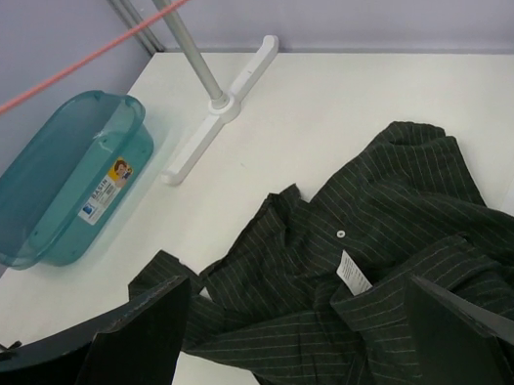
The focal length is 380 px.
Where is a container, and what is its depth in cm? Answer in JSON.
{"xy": [63, 188], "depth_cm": 79.2}
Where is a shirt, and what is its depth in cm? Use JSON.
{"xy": [329, 351], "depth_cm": 43.3}
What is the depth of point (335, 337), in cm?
43.8
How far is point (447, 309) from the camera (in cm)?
10.8
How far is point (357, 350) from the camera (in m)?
0.44
